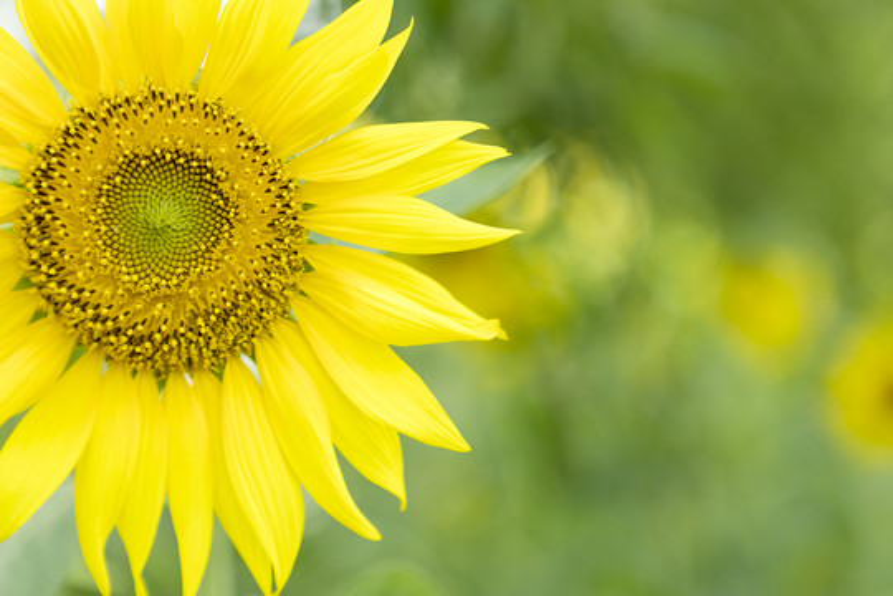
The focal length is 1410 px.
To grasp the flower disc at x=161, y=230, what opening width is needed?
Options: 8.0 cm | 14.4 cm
8.0 cm

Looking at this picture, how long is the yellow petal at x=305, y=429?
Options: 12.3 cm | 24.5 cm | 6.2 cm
6.2 cm

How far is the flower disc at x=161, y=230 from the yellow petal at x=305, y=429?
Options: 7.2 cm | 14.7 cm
7.2 cm

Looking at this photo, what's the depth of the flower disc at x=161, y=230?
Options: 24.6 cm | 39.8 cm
39.8 cm

